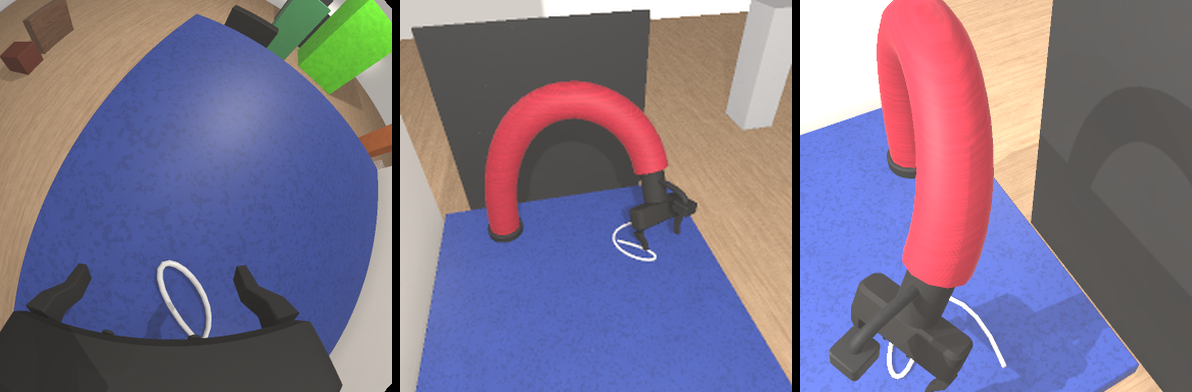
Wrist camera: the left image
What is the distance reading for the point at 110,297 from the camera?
14.4 centimetres

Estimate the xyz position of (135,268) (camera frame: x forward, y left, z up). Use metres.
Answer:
(0.155, 0.057, -0.070)

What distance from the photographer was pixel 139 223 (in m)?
0.16

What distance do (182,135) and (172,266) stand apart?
0.14m

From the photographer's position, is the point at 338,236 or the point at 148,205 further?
the point at 338,236

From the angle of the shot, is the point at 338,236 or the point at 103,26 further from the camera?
the point at 103,26

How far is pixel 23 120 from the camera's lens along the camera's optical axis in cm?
62.6

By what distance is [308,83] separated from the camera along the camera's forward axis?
0.923 feet

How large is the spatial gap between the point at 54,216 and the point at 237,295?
21.7 centimetres

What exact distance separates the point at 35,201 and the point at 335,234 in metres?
1.11

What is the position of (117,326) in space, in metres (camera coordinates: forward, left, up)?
(0.140, 0.079, -0.141)

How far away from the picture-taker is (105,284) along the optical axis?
0.14m

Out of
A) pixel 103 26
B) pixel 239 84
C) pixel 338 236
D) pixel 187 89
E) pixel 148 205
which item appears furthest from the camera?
pixel 103 26

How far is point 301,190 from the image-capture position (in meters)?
0.22

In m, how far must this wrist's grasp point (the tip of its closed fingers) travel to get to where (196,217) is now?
0.08

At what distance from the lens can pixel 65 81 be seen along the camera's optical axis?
2.372 ft

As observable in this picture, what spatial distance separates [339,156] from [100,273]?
1.414ft

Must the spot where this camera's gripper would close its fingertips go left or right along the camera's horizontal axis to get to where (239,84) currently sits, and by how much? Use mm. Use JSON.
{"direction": "right", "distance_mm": 90}

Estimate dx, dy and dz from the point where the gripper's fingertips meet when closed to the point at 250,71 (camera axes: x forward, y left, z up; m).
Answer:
(0.127, -0.116, 0.251)

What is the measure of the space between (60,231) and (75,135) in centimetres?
82.9

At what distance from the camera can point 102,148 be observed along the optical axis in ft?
0.52

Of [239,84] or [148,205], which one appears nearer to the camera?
[148,205]

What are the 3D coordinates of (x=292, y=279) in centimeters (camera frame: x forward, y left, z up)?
(20.5, -13.6, -11.4)

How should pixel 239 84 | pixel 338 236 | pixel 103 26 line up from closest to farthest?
pixel 239 84
pixel 338 236
pixel 103 26

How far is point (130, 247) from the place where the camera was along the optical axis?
15.6 cm

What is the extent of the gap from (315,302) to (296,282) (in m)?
0.08
